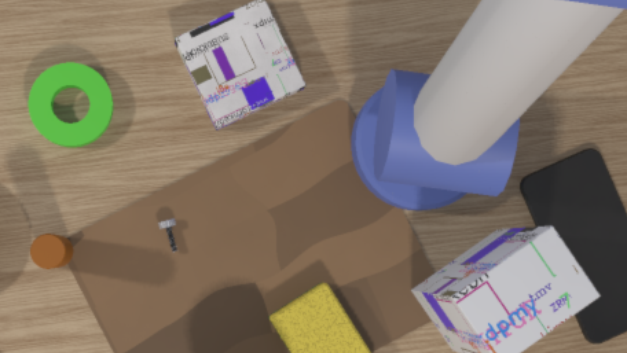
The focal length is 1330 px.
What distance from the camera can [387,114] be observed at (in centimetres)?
101.9

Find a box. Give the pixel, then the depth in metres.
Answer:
(239, 63), 1.105 metres

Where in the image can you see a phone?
[596,242]

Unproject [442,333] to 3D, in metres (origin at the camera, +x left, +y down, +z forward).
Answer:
(-0.109, 0.133, 1.129)

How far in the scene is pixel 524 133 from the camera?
1158mm

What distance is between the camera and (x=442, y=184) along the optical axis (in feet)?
3.331

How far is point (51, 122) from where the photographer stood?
43.09 inches

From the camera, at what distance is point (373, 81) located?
1.145m

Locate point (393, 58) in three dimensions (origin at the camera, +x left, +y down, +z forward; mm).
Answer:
(-69, -101, 1149)

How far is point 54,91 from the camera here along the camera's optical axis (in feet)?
3.596

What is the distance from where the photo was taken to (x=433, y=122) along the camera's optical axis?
3.088ft

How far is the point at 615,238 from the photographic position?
1153mm
